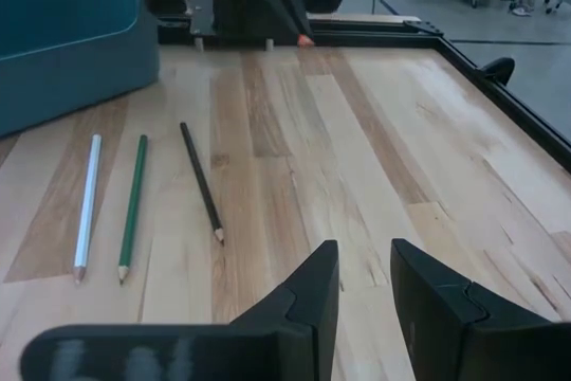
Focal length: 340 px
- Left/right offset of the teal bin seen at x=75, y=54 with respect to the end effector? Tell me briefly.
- 0.263 m to the left or so.
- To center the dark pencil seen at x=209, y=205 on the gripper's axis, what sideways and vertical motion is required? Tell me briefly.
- You'd move 0.117 m to the left and 0.060 m down.
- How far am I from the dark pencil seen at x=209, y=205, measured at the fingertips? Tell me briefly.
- The gap is 0.222 m.
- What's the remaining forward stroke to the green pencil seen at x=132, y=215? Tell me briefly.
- Something like 0.160 m.
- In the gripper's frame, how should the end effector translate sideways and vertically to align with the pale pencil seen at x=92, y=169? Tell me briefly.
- You'd move 0.230 m to the left and 0.034 m down.
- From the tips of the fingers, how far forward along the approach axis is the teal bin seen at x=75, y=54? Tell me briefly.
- 0.263 m forward.
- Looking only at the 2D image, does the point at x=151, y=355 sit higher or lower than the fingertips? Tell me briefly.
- In the 2D image, the point at x=151, y=355 appears lower than the fingertips.
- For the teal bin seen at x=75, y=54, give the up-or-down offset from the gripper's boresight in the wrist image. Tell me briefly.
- Jog 0.065 m up.
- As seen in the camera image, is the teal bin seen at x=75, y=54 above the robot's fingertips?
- Yes.
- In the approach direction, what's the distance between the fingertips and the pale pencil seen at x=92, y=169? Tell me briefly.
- Around 0.201 m forward.
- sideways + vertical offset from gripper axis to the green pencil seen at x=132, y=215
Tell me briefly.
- You'd move 0.175 m to the left and 0.061 m down.
